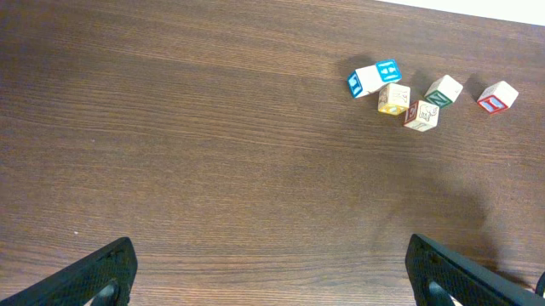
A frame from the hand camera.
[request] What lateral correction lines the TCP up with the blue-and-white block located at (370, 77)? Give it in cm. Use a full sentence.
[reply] With respect to the gripper tips, the lateral displacement of the blue-and-white block located at (370, 77) is 13.0 centimetres to the right.
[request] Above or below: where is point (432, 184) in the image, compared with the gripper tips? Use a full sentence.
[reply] In the image, point (432, 184) is above the gripper tips.
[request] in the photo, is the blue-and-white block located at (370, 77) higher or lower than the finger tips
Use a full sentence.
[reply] In the photo, the blue-and-white block located at (370, 77) appears higher than the finger tips.
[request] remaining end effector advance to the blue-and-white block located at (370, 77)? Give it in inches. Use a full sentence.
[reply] Along the tool axis, the blue-and-white block located at (370, 77) sits beyond the tool tip by 12.1 inches.
